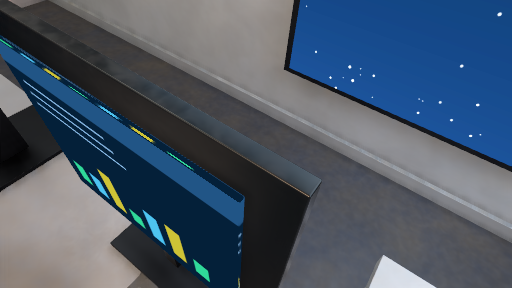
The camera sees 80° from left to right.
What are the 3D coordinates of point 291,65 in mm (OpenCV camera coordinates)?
(203, -450, 1743)

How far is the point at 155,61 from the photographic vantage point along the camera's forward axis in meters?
2.677

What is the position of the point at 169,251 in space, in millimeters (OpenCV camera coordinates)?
(-153, 190, 537)

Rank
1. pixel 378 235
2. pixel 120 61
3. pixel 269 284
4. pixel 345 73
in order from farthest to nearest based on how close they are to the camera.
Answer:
pixel 120 61
pixel 378 235
pixel 345 73
pixel 269 284

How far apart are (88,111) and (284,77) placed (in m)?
1.763

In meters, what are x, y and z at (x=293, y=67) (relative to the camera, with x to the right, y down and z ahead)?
(0.215, -0.438, 1.743)

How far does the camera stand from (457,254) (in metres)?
1.642

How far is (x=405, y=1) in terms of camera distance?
3.985 ft

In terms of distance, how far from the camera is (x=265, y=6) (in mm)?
1778

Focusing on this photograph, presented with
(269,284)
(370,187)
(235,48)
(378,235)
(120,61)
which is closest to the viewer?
(269,284)

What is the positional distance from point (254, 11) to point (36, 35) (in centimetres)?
167.6

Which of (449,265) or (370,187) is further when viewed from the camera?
(370,187)

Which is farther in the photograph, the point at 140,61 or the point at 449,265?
the point at 140,61

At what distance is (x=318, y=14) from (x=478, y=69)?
0.715 metres

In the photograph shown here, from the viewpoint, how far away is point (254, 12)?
72.80 inches

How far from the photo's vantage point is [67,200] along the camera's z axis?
2.933 feet

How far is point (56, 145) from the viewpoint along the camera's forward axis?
1.010 m

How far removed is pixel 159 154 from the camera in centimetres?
28.9

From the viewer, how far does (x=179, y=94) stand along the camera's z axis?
239.7cm

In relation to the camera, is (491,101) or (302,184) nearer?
(302,184)

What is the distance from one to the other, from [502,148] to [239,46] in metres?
1.572

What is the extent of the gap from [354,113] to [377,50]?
51.8 cm

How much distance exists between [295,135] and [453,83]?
1.059 meters
